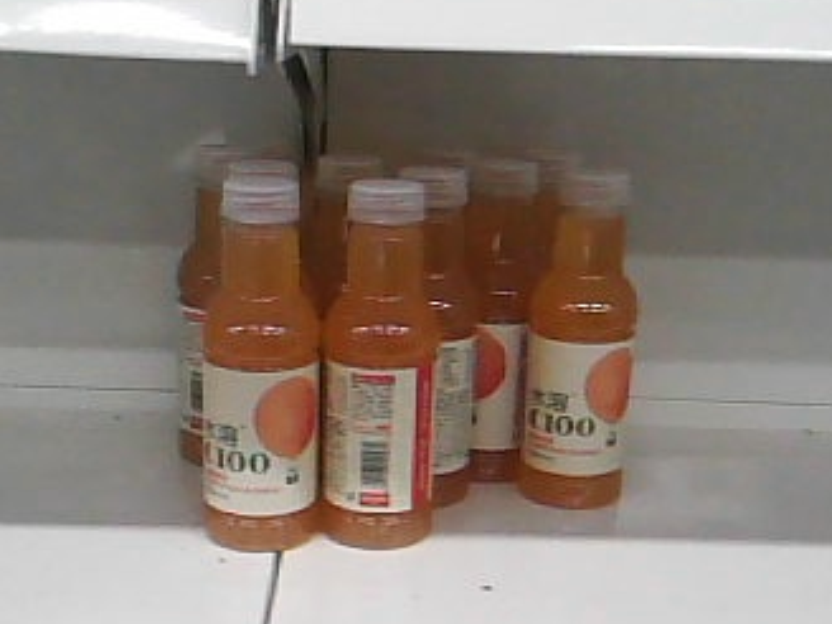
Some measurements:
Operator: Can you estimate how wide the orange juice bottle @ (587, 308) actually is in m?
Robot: Approximately 0.058 m.
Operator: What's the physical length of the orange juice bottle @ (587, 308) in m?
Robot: It comes to about 0.194 m.
